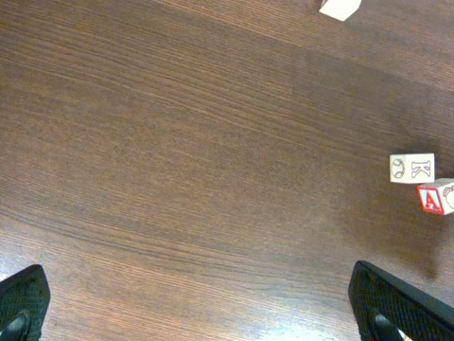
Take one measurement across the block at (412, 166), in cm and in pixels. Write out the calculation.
Actual size ≈ 3.0 cm
Opposite edges: (412, 154), (412, 183)
Size in pixels = 183 - 154 = 29 px
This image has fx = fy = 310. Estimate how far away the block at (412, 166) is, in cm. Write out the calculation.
Depth = focal length × actual size / size in pixels = 310 × 3.0 / 29 = 32.1 cm
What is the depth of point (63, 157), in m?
0.323
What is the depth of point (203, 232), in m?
0.334
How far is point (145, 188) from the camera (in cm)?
32.9
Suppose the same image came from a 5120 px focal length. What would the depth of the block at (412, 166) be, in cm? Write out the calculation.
Depth = focal length × actual size / size in pixels = 5120 × 3.0 / 29 = 529.7 cm
